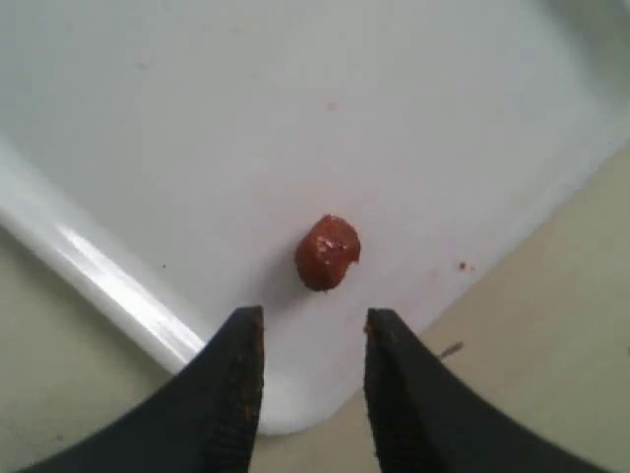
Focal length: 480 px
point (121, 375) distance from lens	182 millimetres
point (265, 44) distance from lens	160 millimetres
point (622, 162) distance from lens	170 millimetres
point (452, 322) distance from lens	181 millimetres
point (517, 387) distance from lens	186 millimetres
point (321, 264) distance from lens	153 millimetres
